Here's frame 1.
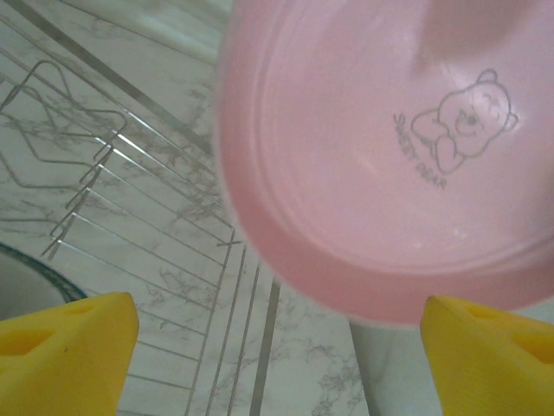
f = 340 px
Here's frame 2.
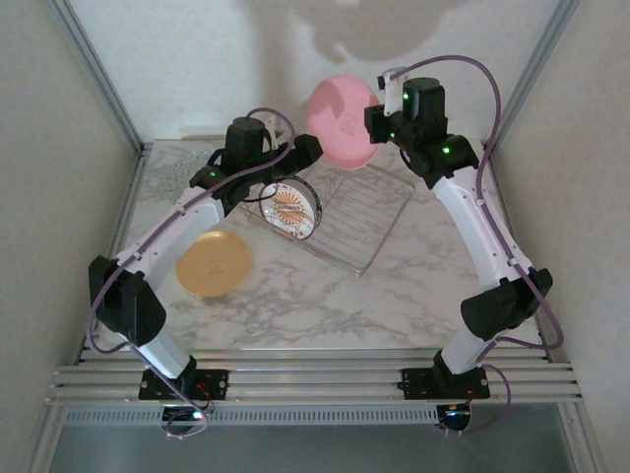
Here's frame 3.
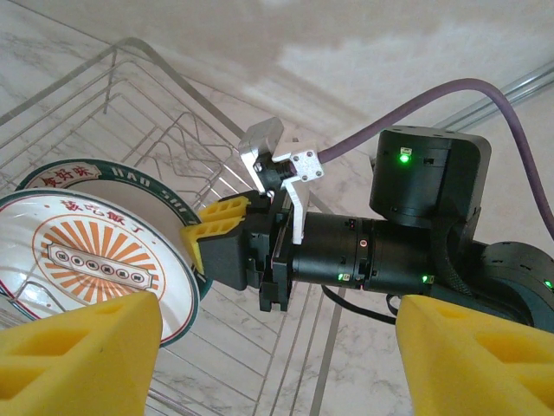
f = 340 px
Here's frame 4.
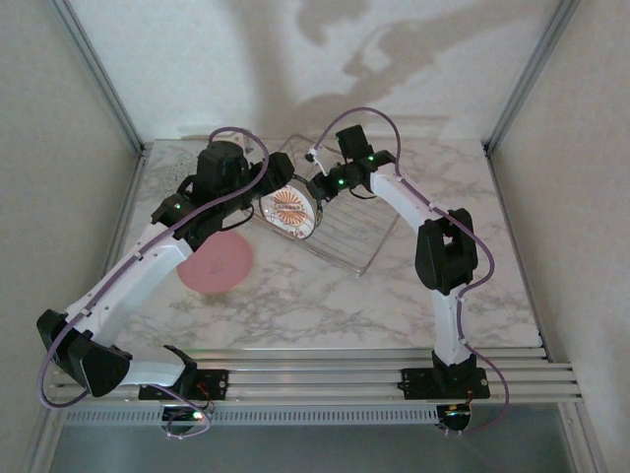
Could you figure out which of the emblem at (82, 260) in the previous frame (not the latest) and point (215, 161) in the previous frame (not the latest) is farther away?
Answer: Point (215, 161) in the previous frame (not the latest)
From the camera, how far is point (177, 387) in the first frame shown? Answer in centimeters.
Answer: 37.9 centimeters
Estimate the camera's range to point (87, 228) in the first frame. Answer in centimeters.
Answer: 35.5 centimeters
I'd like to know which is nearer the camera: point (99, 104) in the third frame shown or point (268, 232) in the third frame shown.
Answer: Point (268, 232) in the third frame shown
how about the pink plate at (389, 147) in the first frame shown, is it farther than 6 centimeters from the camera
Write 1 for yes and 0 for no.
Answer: 1
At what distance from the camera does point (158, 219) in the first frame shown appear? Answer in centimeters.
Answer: 42.1 centimeters
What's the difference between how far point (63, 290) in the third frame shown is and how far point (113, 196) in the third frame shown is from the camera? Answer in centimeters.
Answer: 4.3 centimeters
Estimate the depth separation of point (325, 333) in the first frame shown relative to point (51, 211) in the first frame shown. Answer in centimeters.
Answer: 29.5 centimeters
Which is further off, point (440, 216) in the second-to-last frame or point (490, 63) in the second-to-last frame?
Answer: Point (490, 63) in the second-to-last frame
